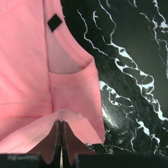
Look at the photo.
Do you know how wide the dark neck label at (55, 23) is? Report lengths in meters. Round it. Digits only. 0.02
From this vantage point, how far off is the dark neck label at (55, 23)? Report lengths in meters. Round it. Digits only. 0.25
